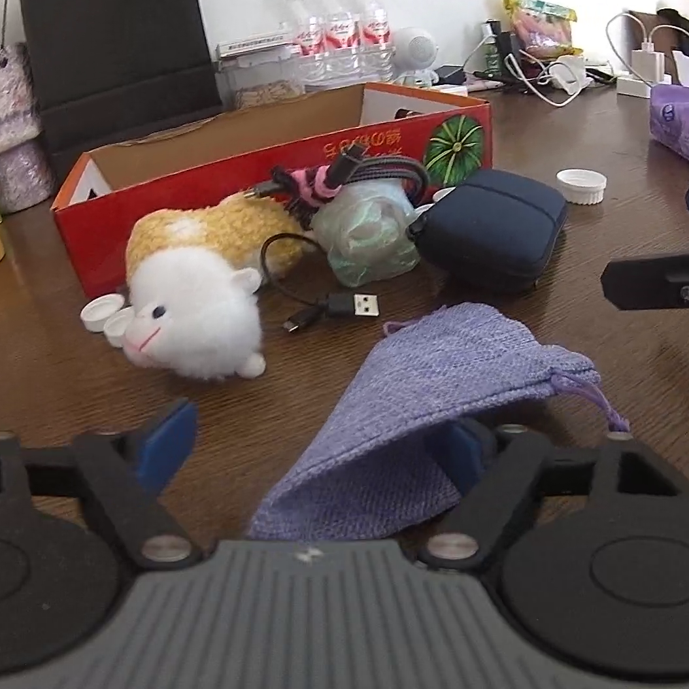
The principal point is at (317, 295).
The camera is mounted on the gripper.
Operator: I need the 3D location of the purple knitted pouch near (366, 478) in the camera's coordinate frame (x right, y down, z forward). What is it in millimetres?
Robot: (17, 58, 138)
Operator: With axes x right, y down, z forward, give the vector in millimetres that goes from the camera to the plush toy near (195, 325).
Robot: (-47, 16, 197)
